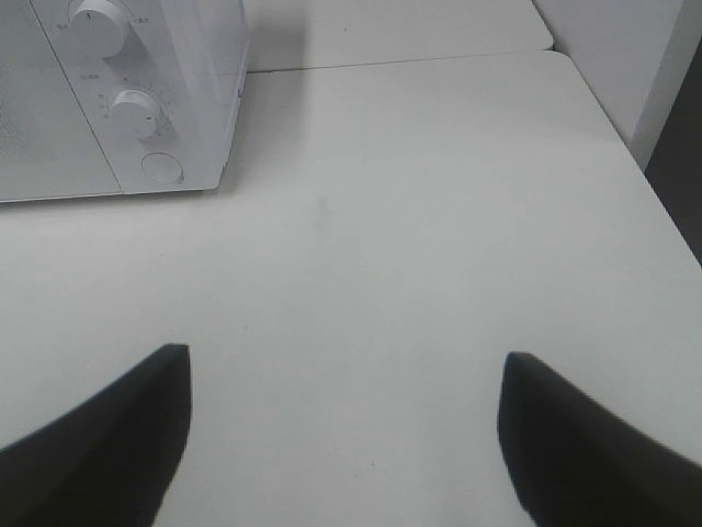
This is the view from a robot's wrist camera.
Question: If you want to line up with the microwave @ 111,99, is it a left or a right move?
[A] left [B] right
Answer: [A]

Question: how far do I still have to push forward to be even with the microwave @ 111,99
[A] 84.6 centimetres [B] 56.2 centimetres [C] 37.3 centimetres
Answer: [C]

